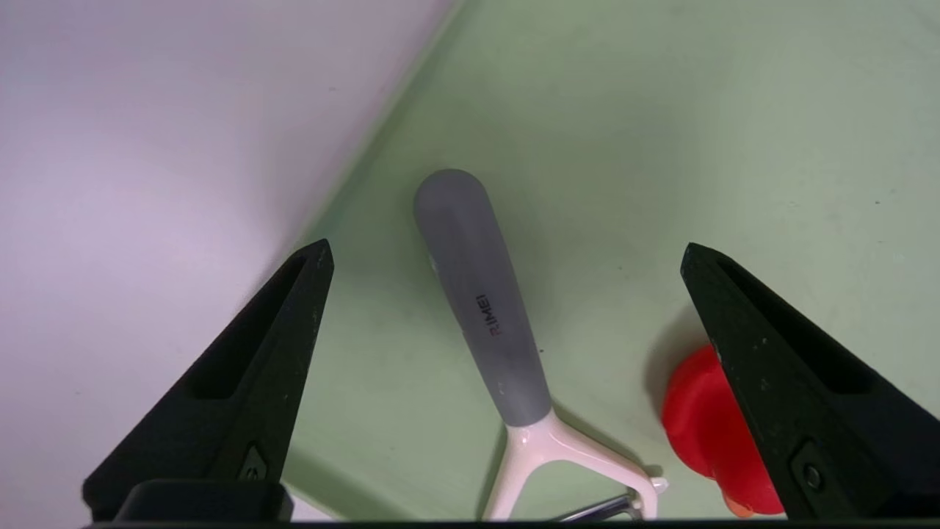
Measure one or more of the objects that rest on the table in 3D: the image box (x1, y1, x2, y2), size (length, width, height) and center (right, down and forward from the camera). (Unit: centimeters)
1. gray and pink peeler: [414, 170, 667, 520]; [13.9, 5.5, 2.3]; [1.1, 4.1, 15.6] cm

